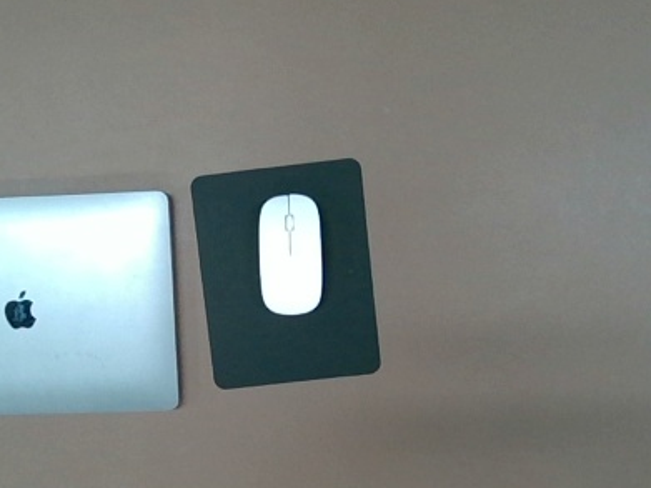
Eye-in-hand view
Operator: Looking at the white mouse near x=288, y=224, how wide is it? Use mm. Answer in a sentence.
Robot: A grasp on the white mouse near x=288, y=224 requires a jaw opening of about 58 mm.
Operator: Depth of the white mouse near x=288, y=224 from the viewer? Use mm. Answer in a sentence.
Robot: From the lens, the white mouse near x=288, y=224 is about 607 mm away.
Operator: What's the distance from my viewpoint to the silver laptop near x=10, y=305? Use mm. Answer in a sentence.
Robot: The silver laptop near x=10, y=305 sits 627 mm from the camera.
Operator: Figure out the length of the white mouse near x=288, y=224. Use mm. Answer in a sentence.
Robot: Based on the photo, the length of the white mouse near x=288, y=224 is estimated at 112 mm.
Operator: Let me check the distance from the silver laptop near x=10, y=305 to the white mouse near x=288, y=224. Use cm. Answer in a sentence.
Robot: The estimated distance from the white mouse near x=288, y=224 to the silver laptop near x=10, y=305 is 28.2 cm.
